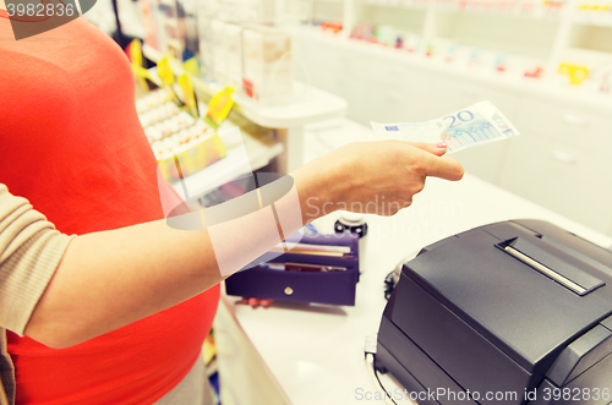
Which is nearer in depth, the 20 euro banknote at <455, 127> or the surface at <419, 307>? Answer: surface at <419, 307>
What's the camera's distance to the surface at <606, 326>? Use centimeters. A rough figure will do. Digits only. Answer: 31
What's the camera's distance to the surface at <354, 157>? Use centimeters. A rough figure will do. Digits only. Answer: 34
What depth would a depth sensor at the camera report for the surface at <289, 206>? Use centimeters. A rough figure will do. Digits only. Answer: 31
